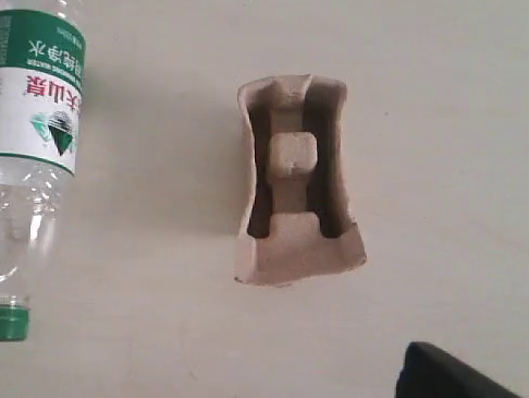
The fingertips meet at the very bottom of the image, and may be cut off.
the cardboard tray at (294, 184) left-right relation to gripper: right
fingertip plane to the cardboard tray (inches): 8
